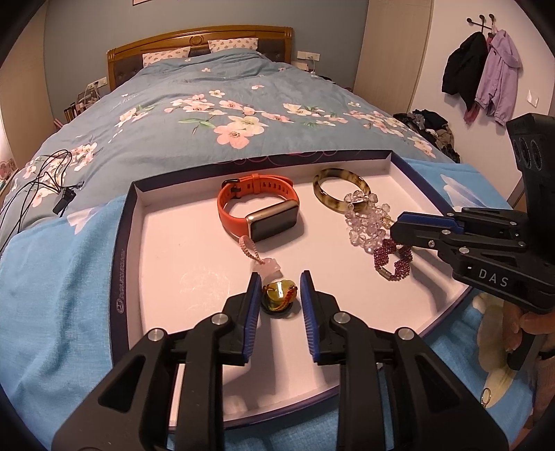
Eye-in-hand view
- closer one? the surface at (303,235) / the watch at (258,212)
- That would be the watch at (258,212).
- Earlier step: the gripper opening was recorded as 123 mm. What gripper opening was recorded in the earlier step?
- The recorded gripper opening was 123 mm.
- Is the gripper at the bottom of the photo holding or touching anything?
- Its two fingers are on either side of a small, shiny, gold-coloured object, but it isn't clear whether they are touching it.
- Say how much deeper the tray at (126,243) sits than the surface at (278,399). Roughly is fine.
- by 35mm
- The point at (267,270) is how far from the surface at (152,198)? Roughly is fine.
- It's about 123mm.
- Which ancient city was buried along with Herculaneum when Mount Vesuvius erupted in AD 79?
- Pompeii was buried in that eruption.
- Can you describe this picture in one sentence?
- A white tray with a dark rim sits on a bed with floral bedding, holding an orange-strapped watch and some bracelets and small trinkets, with black gripper fingers reaching in.
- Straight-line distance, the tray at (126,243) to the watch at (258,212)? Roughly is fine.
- About 100mm, straight-line.
